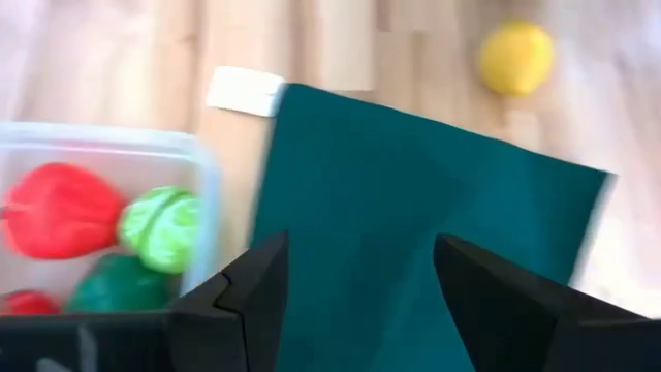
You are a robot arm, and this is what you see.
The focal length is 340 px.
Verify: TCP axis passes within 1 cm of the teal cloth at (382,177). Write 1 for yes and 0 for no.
0
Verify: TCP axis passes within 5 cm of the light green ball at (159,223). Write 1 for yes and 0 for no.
0
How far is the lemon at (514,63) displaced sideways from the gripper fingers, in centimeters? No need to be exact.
Right 11 cm
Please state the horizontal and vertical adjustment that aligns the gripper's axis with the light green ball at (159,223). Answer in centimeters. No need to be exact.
Left 11 cm / down 3 cm
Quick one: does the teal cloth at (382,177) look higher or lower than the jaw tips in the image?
Higher
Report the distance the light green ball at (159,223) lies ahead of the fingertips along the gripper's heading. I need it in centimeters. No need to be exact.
Around 8 cm
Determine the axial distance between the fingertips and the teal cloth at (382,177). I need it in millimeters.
Around 127 mm
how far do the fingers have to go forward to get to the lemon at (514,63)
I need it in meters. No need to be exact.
Around 0.14 m
